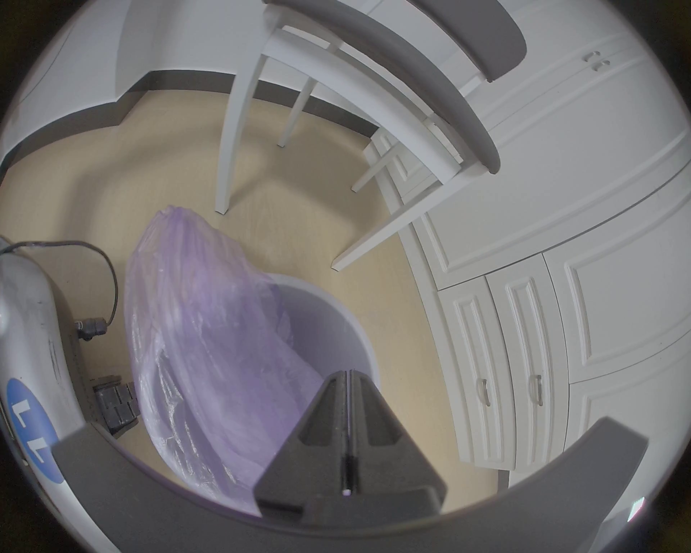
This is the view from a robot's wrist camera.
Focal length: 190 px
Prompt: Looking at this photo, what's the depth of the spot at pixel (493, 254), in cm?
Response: 46.7 centimeters

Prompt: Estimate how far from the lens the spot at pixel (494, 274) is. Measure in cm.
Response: 46.9 centimeters

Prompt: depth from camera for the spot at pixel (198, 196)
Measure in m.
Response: 0.363 meters

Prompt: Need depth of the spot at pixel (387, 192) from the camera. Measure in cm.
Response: 78.0 centimeters

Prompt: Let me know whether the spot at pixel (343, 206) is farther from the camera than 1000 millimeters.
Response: No

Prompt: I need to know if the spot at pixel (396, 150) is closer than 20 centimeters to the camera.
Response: No

